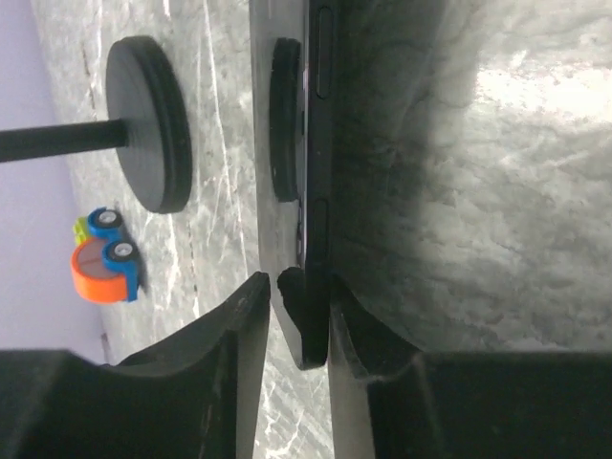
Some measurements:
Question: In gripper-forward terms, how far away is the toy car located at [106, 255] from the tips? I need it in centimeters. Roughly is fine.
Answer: 15 cm

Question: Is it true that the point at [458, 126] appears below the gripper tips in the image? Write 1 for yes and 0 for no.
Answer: 0

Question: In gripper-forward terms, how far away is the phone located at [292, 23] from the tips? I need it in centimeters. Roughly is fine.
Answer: 3 cm

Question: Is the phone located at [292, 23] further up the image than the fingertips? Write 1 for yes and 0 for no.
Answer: 1

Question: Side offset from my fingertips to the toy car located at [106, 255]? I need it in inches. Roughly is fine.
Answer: Left: 7 in

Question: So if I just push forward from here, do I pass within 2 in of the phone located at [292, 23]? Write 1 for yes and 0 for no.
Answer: 0

